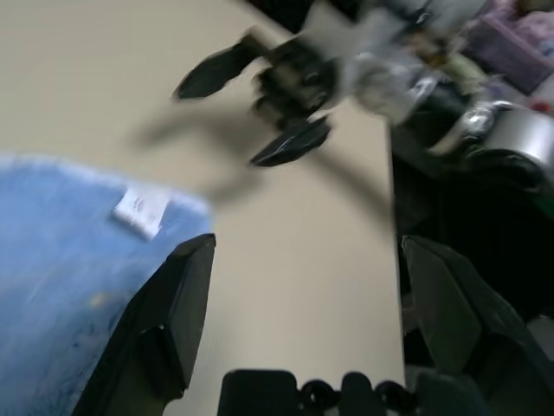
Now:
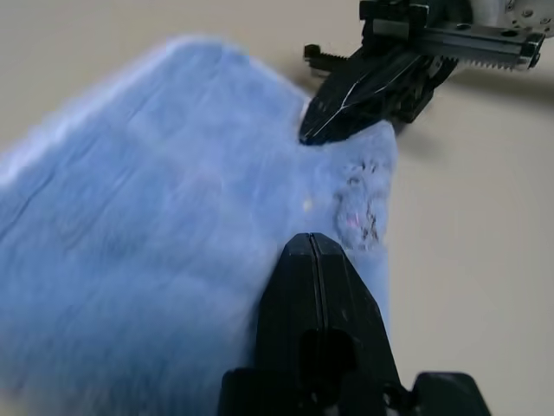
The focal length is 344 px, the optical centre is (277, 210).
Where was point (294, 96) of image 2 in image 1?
[117, 200]
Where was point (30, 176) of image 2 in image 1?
out of view
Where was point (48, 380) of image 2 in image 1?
out of view
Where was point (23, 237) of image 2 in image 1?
out of view
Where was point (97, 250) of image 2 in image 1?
out of view
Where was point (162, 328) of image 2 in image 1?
out of view
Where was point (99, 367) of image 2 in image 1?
out of view
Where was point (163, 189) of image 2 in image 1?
out of view
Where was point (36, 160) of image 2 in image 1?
out of view
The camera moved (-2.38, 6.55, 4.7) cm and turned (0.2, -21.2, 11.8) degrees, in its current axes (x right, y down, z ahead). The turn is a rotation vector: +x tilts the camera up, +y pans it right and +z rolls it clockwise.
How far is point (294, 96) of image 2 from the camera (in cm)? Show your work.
In image 1: (117, 200)
Lens distortion: small
Corrected for the turn = (117, 200) rotated by (-0.2, 21.2, -11.8) degrees = (255, 220)
Disparity in y = 220 - 96 = 124 px
Pixels from centre = 220 - 210 = 10 px
Depth = (focal length * move down - pixels from centre * move ahead) / disparity = (344 * 6.55 - 10 * 4.7) / 124 = (2253.2 - 47) / 124 = 2206.2 / 124 = 17.8 cm
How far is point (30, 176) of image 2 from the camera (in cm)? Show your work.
In image 1: out of view, so can't triangulate
Estimated depth ≈ 11.7 cm
